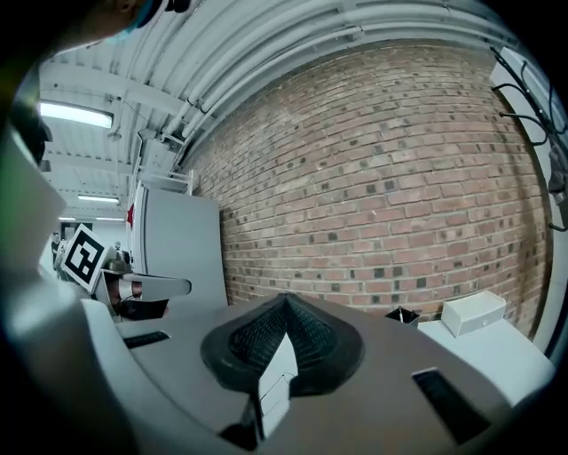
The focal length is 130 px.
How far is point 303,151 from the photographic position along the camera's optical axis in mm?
670

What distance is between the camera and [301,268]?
26.10 inches

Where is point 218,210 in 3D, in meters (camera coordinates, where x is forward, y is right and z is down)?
(0.935, -0.502, -0.141)

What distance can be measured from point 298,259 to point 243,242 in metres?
0.416

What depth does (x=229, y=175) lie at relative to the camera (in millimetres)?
1003

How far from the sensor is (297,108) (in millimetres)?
691

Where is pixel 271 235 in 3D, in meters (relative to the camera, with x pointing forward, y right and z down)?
(0.764, -0.087, 0.039)

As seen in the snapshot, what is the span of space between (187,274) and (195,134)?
184.0 centimetres

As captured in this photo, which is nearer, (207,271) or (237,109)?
(207,271)

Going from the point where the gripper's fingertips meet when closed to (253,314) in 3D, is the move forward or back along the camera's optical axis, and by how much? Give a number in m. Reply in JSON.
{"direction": "back", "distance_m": 0.034}

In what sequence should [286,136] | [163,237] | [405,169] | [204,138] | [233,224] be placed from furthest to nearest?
[204,138] > [233,224] > [286,136] > [163,237] > [405,169]

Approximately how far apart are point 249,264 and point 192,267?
364 millimetres

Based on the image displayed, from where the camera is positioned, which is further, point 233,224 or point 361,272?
point 233,224

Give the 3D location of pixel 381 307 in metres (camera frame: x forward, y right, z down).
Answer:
(0.462, 0.411, 0.341)

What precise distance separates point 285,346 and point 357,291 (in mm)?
374

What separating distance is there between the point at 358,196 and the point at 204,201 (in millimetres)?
933

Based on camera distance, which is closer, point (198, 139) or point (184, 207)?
point (184, 207)

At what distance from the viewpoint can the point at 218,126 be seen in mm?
1202

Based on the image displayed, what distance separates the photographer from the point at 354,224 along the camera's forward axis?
54.0 centimetres

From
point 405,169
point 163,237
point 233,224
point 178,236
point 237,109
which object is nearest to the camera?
point 405,169

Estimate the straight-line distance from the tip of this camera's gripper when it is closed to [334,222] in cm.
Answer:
53.5

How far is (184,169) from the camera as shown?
5.516 feet

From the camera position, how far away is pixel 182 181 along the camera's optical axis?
1192 millimetres

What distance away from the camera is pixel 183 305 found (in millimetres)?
609

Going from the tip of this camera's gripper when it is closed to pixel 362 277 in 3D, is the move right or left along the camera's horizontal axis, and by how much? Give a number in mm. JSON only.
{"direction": "right", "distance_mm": 334}

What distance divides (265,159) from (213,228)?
592 millimetres

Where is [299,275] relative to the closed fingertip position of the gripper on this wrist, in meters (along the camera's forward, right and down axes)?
(0.562, 0.075, 0.188)
